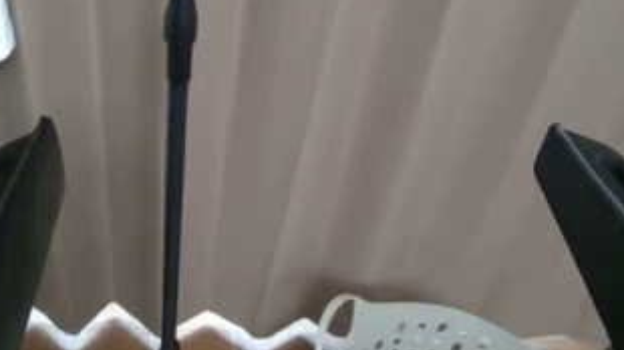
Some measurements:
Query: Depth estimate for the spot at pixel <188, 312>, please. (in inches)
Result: roughly 52.0 inches
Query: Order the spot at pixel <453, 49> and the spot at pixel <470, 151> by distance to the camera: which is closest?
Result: the spot at pixel <453, 49>
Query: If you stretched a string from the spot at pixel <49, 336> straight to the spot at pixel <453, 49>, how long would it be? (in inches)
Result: roughly 36.7 inches
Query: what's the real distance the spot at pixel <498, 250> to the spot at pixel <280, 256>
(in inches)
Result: roughly 16.4 inches
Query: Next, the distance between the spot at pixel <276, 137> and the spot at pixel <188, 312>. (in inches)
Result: roughly 19.1 inches
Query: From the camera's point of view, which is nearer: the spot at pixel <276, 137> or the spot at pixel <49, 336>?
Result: the spot at pixel <276, 137>
